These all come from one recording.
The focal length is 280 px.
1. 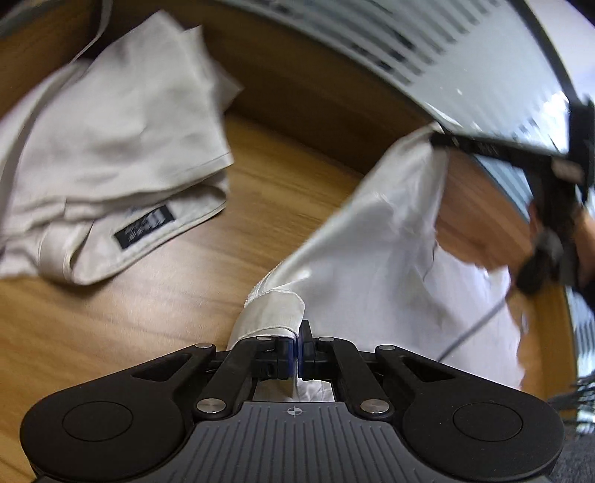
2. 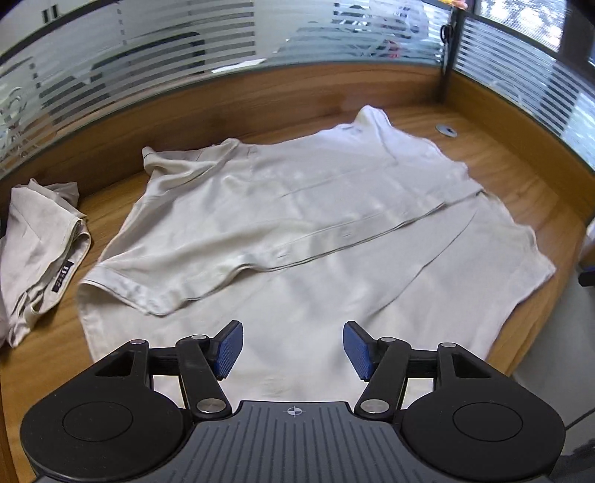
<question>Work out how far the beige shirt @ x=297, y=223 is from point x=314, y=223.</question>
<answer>22 mm.</answer>
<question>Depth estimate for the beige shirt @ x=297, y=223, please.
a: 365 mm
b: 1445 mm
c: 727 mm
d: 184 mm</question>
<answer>a</answer>
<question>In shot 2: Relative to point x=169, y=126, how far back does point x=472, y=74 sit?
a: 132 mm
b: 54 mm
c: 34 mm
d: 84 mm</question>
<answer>a</answer>
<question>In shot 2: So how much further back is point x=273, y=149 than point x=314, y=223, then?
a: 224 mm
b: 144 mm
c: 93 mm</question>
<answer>c</answer>
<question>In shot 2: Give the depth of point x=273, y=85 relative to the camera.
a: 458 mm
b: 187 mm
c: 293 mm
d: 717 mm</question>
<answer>a</answer>
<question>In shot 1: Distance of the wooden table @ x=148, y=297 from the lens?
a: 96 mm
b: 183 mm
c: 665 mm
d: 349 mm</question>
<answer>b</answer>
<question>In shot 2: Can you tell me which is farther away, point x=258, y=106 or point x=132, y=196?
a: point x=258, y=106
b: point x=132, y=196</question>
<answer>a</answer>
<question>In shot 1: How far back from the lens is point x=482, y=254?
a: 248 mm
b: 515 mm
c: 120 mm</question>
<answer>b</answer>
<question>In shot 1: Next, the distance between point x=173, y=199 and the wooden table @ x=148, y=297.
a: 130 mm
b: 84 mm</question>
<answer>b</answer>
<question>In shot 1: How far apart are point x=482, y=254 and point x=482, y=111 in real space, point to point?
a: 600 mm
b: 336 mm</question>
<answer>b</answer>
